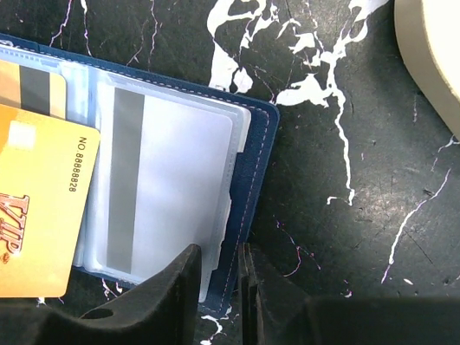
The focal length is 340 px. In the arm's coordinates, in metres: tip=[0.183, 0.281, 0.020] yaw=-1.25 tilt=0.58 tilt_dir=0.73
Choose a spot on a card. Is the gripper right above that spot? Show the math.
Card: at (21, 212)
Where the gripper would land: (220, 247)
Gap right in the picture: about -0.079 m
Gap up in the picture: about 0.018 m
Picture right, in the arm's axes = (cos(yaw), sin(yaw)) = (cos(-1.25), sin(-1.25)) = (0.315, -0.949)
Picture up, in the arm's axes = (-sin(yaw), cos(yaw)) = (0.949, 0.315)
Move = gap right * picture right + gap up * picture up = -0.079 * (0.315, -0.949) + 0.018 * (0.949, 0.315) = (-0.008, 0.081) m
Goal = tip + move = (0.183, 0.281) + (-0.008, 0.081) = (0.175, 0.362) m
Distance to move = sqrt((-0.008)^2 + 0.081^2) = 0.081 m
Lined up (within 0.02 m)? 0.081 >= 0.02, so no
